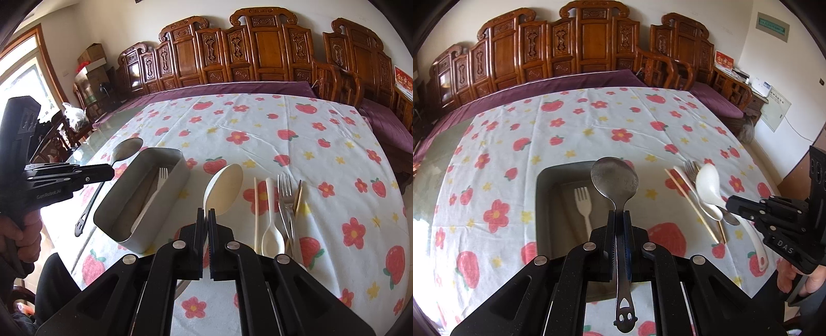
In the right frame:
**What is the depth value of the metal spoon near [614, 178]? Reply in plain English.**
0.135 m or so.

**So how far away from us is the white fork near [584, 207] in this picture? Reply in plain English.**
It's roughly 0.264 m from the lens.

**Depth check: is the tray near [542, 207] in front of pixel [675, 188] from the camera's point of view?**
Yes.

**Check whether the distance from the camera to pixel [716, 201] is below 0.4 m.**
Yes.

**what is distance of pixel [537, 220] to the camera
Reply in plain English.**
0.196 m, roughly.

